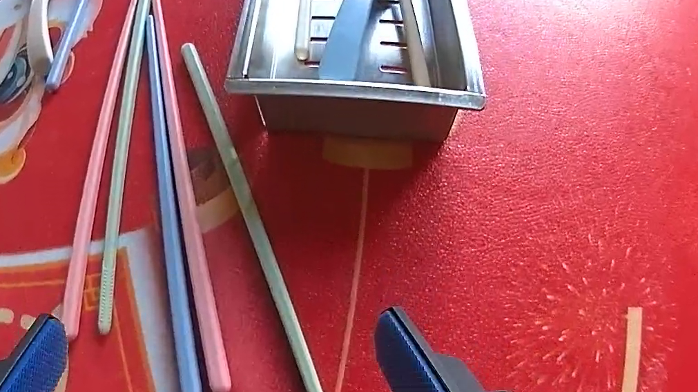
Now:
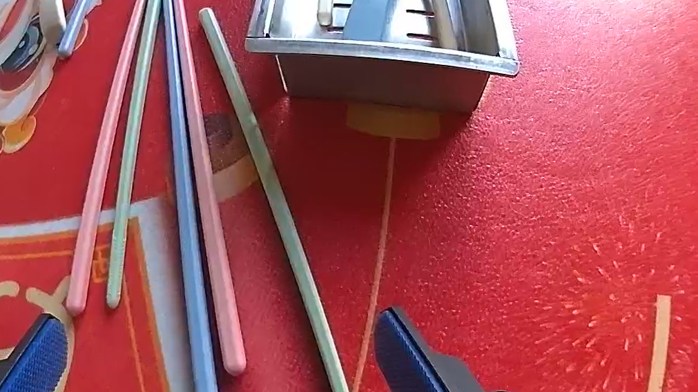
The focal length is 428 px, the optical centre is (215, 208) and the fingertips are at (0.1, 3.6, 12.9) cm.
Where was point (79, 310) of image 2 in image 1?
[72, 336]
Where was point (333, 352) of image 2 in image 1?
[313, 372]
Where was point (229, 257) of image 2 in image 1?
[213, 285]
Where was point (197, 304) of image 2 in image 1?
[184, 328]
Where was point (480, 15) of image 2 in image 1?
[451, 46]
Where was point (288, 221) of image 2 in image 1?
[268, 251]
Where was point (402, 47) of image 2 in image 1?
[375, 85]
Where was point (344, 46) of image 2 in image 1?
[319, 86]
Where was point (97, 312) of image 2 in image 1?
[89, 338]
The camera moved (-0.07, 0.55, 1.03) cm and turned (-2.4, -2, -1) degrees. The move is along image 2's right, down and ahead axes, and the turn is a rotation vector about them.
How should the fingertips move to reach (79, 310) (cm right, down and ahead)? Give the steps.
Match in image 1: (72, 336)
Lens distortion: too large to triangulate
Depth by eye ≈ 17.0 cm
Right of the camera ≈ -5.8 cm
Down from the camera ≈ 4.3 cm
Offset = (right, down, depth) - fingertips = (-5.8, 4.3, 17.0) - (0.1, 3.6, 12.9) = (-5.9, 0.7, 4.1) cm
Between the fingers? no
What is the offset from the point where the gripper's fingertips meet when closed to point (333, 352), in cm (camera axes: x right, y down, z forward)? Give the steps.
Match in image 1: (313, 372)
Lens distortion: small
Corrected for the turn = (313, 372) rotated by (2.4, 2, 1) degrees = (325, 355)
Parallax in x = 325 - 333 = -8 px, too small to triangulate
Depth by eye ≈ 13.7 cm
Right of the camera ≈ 4.1 cm
Down from the camera ≈ 4.9 cm
Offset = (right, down, depth) - fingertips = (4.1, 4.9, 13.7) - (0.1, 3.6, 12.9) = (4.0, 1.3, 0.8) cm
Between the fingers? maybe
